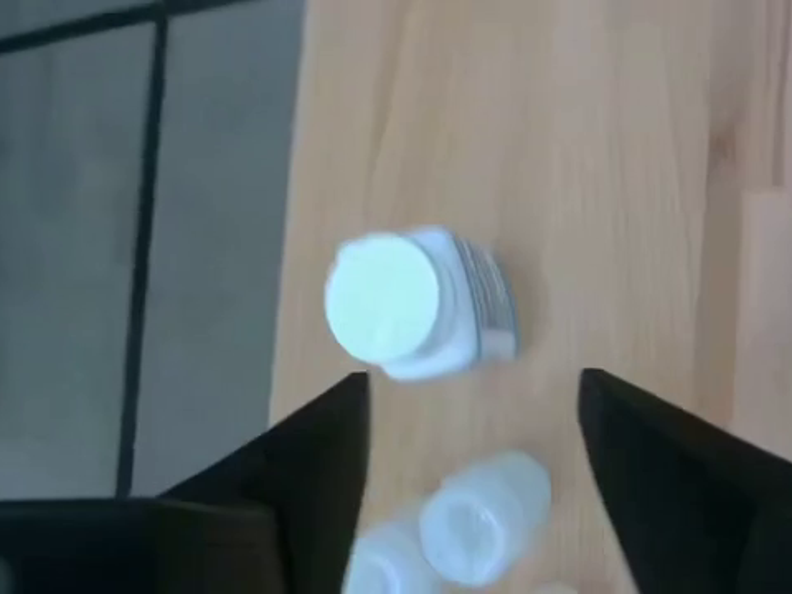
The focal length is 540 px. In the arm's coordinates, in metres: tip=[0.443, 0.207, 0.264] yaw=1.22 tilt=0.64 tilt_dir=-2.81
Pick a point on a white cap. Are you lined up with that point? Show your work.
White cap: at (383, 286)
Spot straight below the gripper: (577, 385)
Gap right in the image: about -0.042 m
Gap up in the image: about 0.031 m
Image right, in the arm's axes = (cos(yaw), sin(yaw)) = (cos(1.22), sin(1.22)) = (0.344, 0.939)
Image up, in the arm's axes = (-sin(yaw), cos(yaw)) = (-0.939, 0.344)
Move = gap right * image right + gap up * image up = -0.042 * (0.344, 0.939) + 0.031 * (-0.939, 0.344) = (-0.044, -0.029) m
Goal = tip + move = (0.443, 0.207) + (-0.044, -0.029) = (0.399, 0.178) m
Length of the move = sqrt((-0.044)^2 + (-0.029)^2) = 0.053 m
Lined up (within 0.02 m)? 0.053 >= 0.02, so no
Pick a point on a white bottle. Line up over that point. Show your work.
White bottle: at (482, 518)
Spot straight below the gripper: (577, 385)
Gap right in the image: about -0.020 m
Gap up in the image: about -0.040 m
Image right, in the arm's axes = (cos(yaw), sin(yaw)) = (cos(1.22), sin(1.22)) = (0.344, 0.939)
Image up, in the arm's axes = (-sin(yaw), cos(yaw)) = (-0.939, 0.344)
Move = gap right * image right + gap up * image up = -0.020 * (0.344, 0.939) + (-0.040) * (-0.939, 0.344) = (0.031, -0.033) m
Goal = tip + move = (0.443, 0.207) + (0.031, -0.033) = (0.474, 0.174) m
Length of the move = sqrt(0.031^2 + (-0.033)^2) = 0.045 m
Lined up before moving (within 0.02 m)? 0.045 >= 0.02, so no
